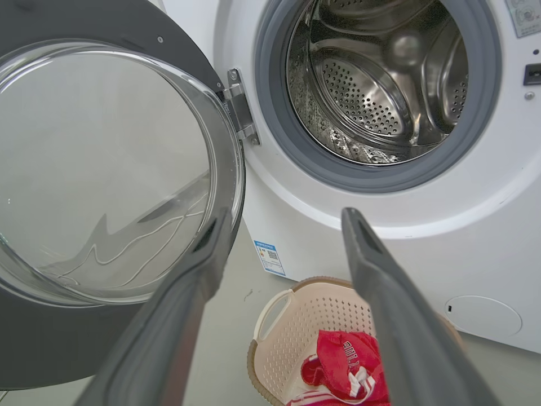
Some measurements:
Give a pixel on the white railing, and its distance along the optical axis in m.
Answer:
White railing not visible.
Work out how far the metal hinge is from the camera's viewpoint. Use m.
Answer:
About 0.520 metres.
